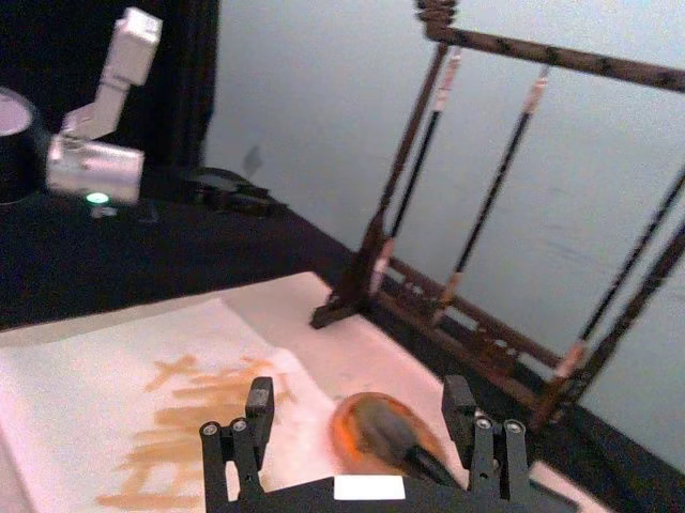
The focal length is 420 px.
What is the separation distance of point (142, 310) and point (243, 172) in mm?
565

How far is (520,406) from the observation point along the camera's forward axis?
465mm

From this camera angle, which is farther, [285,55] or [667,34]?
[285,55]

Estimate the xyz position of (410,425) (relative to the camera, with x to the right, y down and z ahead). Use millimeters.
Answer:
(62, 149, 369)

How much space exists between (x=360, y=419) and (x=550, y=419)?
16.2cm

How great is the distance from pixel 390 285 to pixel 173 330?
0.784 ft

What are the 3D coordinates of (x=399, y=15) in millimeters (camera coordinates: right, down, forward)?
(88, -355, 614)

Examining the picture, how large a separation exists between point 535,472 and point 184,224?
0.56 metres

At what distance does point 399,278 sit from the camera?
677 mm

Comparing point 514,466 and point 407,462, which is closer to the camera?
point 514,466

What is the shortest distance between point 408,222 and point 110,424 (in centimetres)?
47.2

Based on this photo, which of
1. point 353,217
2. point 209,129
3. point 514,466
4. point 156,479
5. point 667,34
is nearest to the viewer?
point 514,466

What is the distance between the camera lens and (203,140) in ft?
3.45

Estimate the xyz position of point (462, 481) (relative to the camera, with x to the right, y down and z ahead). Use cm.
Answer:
(10.6, 19.5, 36.2)

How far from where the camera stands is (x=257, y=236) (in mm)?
690

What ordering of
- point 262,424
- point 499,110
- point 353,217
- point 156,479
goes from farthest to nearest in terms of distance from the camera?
point 353,217 → point 499,110 → point 156,479 → point 262,424

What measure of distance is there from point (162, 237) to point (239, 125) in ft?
1.42

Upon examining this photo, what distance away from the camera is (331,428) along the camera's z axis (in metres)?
0.36

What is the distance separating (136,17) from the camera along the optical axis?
312mm

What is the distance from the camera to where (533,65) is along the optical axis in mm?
494

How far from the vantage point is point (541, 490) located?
307 millimetres

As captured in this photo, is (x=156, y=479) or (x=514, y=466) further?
(x=156, y=479)

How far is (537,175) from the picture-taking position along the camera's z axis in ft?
1.67
